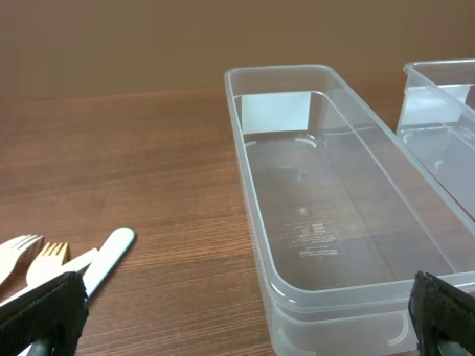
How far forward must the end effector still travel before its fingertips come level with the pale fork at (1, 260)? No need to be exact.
0.15 m
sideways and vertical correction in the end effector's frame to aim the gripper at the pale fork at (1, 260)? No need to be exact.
left 0.21 m, down 0.12 m
